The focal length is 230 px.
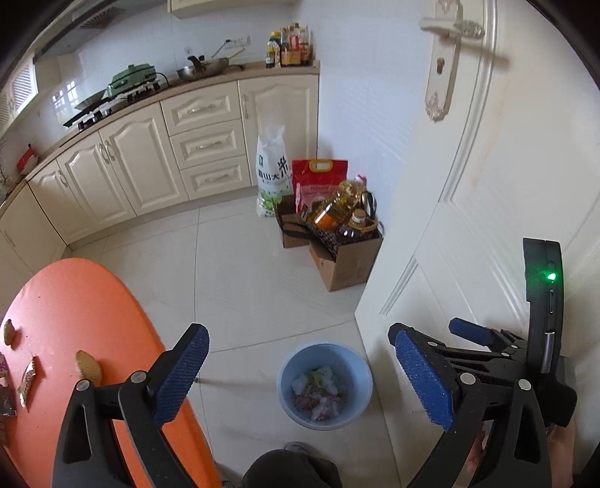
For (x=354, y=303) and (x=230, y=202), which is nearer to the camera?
(x=354, y=303)

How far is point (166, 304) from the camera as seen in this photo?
0.915 metres

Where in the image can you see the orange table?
(75, 300)

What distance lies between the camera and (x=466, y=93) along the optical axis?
191 millimetres

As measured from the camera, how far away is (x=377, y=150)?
65.9cm

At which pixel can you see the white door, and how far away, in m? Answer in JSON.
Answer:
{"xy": [488, 225], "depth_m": 0.236}

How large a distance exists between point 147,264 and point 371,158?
3.734 feet

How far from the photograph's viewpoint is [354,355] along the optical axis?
0.578m

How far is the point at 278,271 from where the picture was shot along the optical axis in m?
1.030

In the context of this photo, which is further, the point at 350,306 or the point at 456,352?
the point at 350,306

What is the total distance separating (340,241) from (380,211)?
17.1 centimetres

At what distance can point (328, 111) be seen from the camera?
3.066 feet

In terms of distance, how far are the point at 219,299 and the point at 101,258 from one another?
927 millimetres

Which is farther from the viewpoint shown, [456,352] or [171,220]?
[171,220]

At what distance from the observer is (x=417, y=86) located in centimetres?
39.0

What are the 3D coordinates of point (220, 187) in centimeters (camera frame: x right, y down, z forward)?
(-45.6, -42.7, 124.9)

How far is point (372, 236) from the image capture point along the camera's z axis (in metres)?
0.795

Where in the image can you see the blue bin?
(289, 379)

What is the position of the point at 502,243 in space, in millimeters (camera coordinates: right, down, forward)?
(249, -24, 216)

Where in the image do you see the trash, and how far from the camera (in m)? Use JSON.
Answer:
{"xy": [319, 390], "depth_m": 0.677}

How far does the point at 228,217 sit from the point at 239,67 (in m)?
0.996
